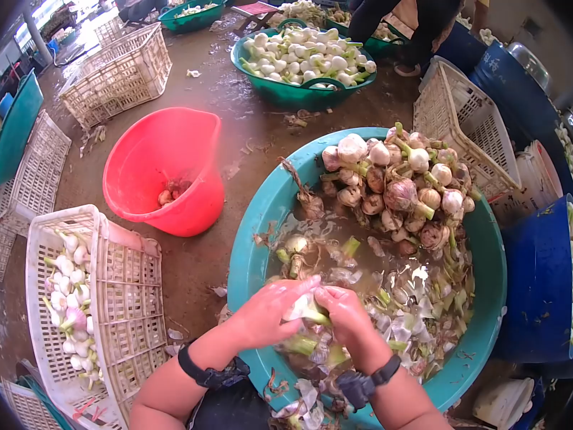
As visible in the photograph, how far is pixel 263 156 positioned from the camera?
680 mm

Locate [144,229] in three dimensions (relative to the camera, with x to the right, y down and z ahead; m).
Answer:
(-0.442, 0.045, 0.581)

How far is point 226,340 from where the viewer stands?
0.239 metres

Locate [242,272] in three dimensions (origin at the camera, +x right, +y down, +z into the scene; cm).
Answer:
(-7.5, 9.6, 35.8)

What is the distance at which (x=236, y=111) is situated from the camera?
0.733 meters

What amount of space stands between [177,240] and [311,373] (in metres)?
0.495

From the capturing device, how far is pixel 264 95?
69.6 cm

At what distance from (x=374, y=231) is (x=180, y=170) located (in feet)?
1.853

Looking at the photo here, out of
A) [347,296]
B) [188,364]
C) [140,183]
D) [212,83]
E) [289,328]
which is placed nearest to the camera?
[188,364]

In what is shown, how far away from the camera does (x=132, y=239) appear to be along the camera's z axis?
1.374 ft

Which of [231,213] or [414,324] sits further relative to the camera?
[231,213]

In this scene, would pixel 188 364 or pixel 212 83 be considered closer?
pixel 188 364

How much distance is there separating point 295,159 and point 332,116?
1.466 ft

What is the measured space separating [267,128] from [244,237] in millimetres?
482

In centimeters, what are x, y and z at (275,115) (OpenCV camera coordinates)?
(-3.9, -36.8, 75.6)

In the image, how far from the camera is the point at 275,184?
16.54 inches

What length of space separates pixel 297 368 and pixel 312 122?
2.511 feet

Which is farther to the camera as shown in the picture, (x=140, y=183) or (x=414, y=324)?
(x=140, y=183)

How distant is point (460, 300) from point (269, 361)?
550mm

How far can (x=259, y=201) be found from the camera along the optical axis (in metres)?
0.409

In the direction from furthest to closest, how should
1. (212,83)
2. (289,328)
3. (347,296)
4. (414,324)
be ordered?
(212,83) > (414,324) > (347,296) > (289,328)

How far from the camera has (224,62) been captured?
0.858m

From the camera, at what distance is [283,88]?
625mm
